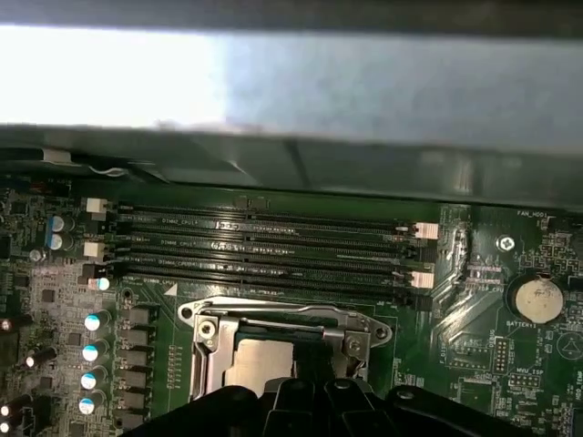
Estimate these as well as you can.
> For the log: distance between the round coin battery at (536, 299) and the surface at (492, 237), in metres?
0.032 metres
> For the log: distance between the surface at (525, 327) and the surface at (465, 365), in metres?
0.032 metres
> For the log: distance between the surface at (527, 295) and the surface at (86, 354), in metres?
0.207 metres
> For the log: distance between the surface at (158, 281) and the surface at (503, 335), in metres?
0.166 metres
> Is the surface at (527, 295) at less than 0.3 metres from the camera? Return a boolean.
true
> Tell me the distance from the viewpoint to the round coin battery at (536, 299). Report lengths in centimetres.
15.7 centimetres
